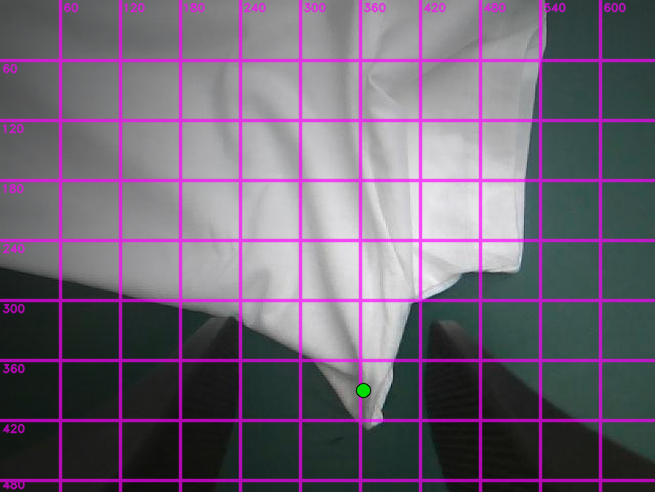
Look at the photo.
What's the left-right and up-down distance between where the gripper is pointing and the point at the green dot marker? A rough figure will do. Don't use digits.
Right by one inch, down by three inches.

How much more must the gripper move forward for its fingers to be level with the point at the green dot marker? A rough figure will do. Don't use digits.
Four inches.

